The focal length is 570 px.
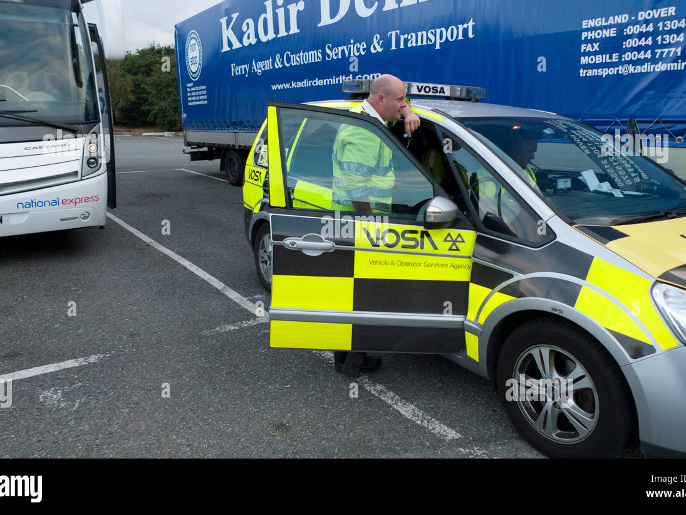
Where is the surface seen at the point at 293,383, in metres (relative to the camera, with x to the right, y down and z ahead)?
(-0.29, 0.75, 3.39)

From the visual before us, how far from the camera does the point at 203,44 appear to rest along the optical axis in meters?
12.4

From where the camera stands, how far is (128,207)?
9.27m

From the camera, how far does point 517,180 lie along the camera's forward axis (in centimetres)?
279

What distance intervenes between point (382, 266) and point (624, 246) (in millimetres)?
1107

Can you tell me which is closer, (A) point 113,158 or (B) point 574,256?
(B) point 574,256

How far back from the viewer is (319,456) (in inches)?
105

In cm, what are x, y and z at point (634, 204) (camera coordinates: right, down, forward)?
(150, -27, 290)

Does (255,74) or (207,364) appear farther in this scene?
(255,74)

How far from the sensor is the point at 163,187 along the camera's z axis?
38.4ft

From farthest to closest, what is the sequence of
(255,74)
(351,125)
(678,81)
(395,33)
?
(255,74) → (395,33) → (678,81) → (351,125)

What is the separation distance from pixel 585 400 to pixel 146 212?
7.74 m

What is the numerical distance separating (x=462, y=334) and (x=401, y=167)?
0.93 meters

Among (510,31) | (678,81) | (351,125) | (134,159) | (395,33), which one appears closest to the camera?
(351,125)

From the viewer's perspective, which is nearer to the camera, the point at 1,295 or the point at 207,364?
the point at 207,364

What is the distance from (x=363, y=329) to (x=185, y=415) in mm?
1048

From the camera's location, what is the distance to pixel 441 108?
3.42 metres

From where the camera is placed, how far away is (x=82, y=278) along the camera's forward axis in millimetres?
5383

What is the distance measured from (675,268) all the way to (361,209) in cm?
147

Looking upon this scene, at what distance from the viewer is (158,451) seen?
270 cm

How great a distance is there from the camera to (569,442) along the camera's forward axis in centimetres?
246

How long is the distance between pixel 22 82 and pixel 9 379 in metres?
3.54

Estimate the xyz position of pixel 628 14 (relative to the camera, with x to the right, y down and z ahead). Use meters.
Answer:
(2.45, -2.09, 4.85)
